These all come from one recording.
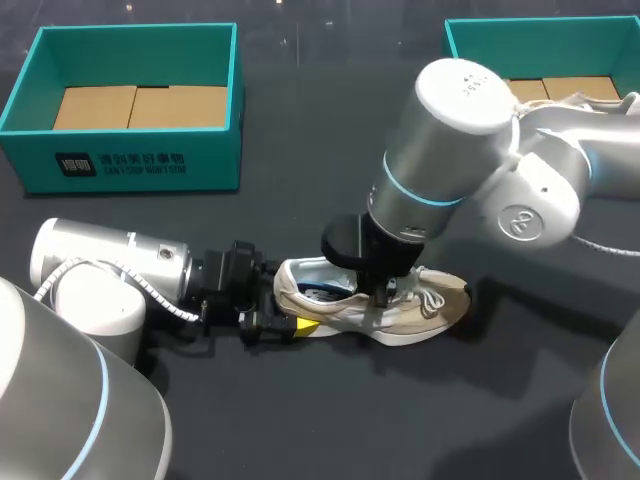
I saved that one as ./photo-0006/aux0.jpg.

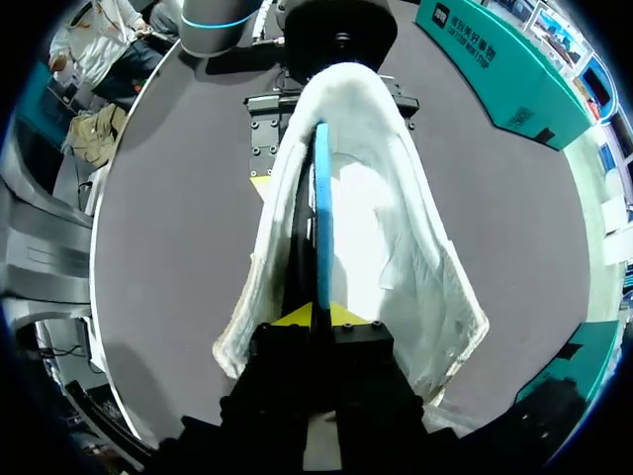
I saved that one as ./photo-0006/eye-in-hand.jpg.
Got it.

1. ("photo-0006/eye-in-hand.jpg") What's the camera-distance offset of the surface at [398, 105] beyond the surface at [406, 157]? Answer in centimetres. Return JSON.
{"value_cm": 3.5}
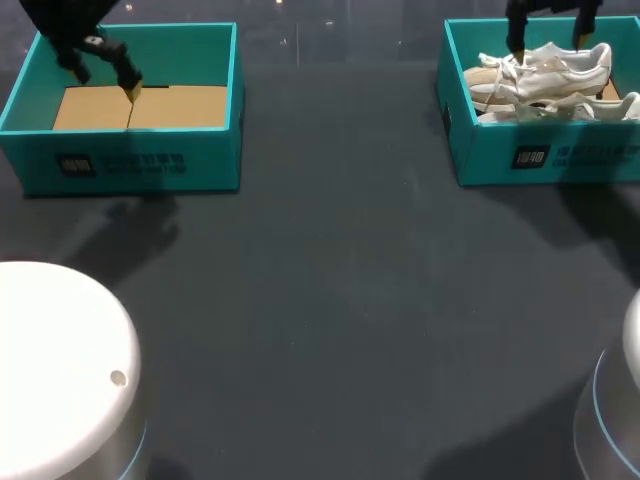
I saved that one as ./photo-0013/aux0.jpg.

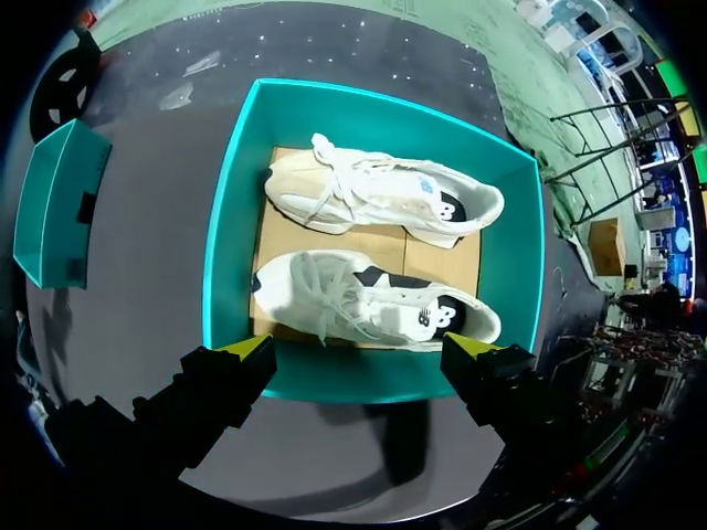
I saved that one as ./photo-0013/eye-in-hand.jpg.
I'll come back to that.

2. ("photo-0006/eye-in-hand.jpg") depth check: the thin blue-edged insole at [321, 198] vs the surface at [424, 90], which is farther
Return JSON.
{"value": "surface at [424, 90]"}
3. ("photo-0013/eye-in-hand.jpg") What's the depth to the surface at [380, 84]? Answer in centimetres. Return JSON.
{"value_cm": 120.4}
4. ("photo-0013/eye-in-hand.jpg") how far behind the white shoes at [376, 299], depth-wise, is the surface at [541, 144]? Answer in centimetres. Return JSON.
{"value_cm": 126.0}
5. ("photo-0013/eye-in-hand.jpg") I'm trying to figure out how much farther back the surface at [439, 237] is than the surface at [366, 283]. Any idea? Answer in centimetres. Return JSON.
{"value_cm": 7.8}
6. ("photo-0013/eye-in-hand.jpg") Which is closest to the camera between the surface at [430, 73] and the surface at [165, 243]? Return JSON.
{"value": "surface at [165, 243]"}
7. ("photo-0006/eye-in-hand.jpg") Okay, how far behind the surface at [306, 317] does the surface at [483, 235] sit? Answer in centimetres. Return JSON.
{"value_cm": 7.7}
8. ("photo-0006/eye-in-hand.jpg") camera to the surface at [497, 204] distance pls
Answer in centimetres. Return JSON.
{"value_cm": 17.9}
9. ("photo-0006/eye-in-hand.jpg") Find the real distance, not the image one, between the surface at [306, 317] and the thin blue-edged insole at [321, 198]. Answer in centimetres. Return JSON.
{"value_cm": 5.8}
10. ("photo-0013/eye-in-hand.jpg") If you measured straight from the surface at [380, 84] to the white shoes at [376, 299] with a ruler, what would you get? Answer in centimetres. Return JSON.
{"value_cm": 149.6}
